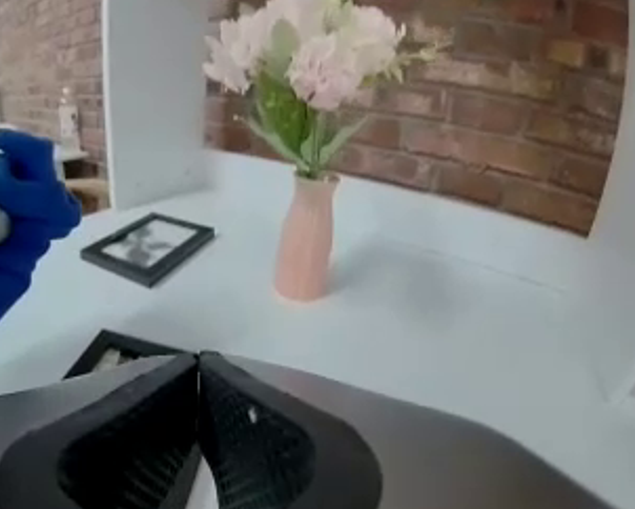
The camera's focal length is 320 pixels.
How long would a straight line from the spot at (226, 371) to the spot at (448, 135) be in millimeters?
541 mm
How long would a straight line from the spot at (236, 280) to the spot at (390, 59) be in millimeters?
264 mm
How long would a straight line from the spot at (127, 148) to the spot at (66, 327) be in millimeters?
328 mm
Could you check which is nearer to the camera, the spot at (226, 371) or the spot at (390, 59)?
the spot at (226, 371)
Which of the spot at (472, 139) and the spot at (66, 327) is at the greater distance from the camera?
the spot at (472, 139)
